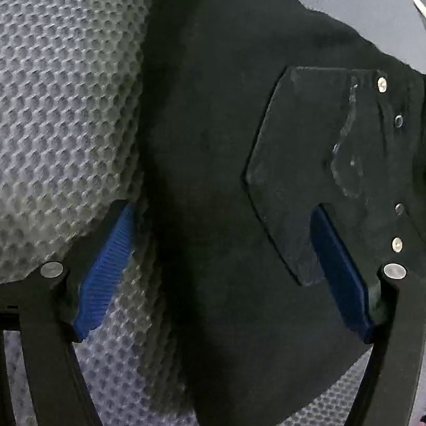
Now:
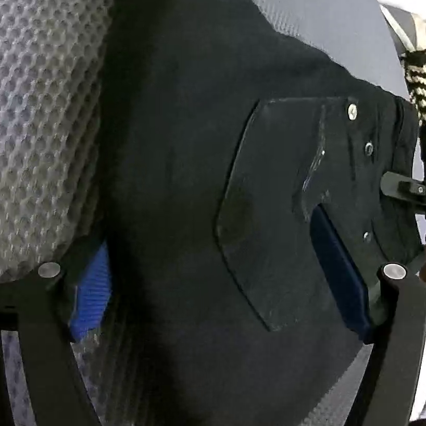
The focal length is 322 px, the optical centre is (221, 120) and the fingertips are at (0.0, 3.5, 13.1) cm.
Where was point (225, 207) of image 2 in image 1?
[254, 165]
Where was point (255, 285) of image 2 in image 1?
[286, 240]
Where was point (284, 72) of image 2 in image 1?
[312, 43]
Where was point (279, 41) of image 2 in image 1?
[306, 14]
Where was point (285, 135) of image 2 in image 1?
[314, 101]
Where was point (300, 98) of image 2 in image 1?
[328, 68]
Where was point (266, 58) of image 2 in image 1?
[294, 29]
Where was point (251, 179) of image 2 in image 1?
[280, 139]
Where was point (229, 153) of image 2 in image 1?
[258, 115]
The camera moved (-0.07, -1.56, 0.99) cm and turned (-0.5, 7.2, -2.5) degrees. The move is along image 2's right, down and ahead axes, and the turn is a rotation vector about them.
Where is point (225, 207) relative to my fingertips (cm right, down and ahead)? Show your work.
Match in image 1: (254, 165)
Lens distortion: small
Corrected for the turn = (254, 165) rotated by (0.5, -7.2, 2.5) degrees = (211, 162)
Shift in y = 162 - 207 = -45 px
Pixels from centre = 162 - 120 = 42 px
Depth = (focal length × move down - pixels from centre × move ahead) / shift = (322 × (-1.56) - 42 × 0.99) / (-45) = (-502.32 - 41.58) / (-45) = -543.9 / (-45) = 12.1 cm
Right of the camera = (x - centre x) × depth / focal length = (225 - 221) × 12.1 / 322 = 0.2 cm
Down from the camera = (y - centre y) × depth / focal length = (207 - 120) × 12.1 / 322 = 3.3 cm
Offset = (right, down, depth) - fingertips = (0.2, 3.3, 12.1) - (0.0, 3.5, 13.1) = (0.2, -0.2, -1.0) cm
Between the fingers? yes
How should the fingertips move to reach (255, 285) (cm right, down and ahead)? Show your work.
Match in image 1: (286, 240)
Lens distortion: too large to triangulate
Depth by eye ≈ 11.5 cm
Right of the camera ≈ 1.4 cm
Down from the camera ≈ 6.5 cm
Offset = (right, down, depth) - fingertips = (1.4, 6.5, 11.5) - (0.0, 3.5, 13.1) = (1.4, 3.0, -1.6) cm
Between the fingers? no
